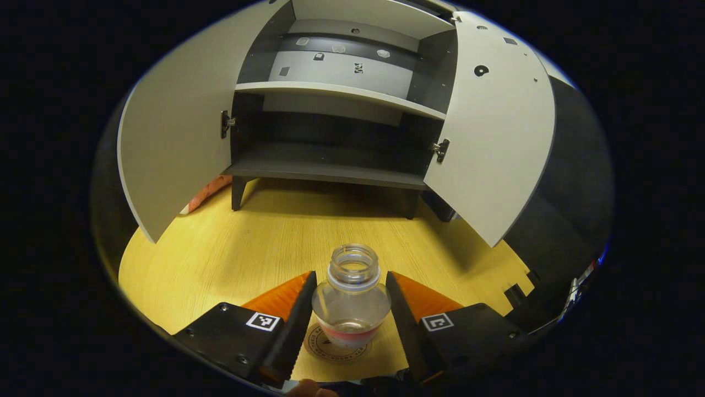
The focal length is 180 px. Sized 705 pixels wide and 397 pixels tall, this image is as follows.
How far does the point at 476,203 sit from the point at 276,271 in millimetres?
347

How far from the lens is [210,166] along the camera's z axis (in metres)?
0.202

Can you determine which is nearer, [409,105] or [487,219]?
[487,219]

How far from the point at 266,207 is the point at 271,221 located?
5.6cm

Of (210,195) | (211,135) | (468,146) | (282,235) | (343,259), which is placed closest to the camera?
(343,259)

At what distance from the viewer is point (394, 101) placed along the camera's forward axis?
0.907 feet

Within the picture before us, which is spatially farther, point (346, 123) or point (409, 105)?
point (346, 123)

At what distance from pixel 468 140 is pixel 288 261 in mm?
396

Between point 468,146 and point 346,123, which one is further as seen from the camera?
point 346,123

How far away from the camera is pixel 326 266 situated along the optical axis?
0.905 ft

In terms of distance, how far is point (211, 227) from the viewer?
28.1 cm

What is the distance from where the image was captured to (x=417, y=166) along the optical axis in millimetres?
425

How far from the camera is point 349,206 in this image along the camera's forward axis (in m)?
0.441

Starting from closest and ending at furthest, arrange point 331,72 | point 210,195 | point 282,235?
point 282,235, point 210,195, point 331,72

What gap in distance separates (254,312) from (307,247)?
0.789 ft

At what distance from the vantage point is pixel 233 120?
22.5 cm

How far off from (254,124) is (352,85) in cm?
33.9

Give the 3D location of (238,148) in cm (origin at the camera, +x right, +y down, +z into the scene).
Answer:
(-24.9, -13.1, 30.9)

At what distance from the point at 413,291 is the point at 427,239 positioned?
1.007ft

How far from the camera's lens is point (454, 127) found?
0.913 ft

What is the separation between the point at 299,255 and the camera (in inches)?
11.23

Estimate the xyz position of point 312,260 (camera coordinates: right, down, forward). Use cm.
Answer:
(-7.0, 11.5, 28.1)

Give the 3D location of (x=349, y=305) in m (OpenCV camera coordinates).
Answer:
(-0.002, 0.075, 0.095)
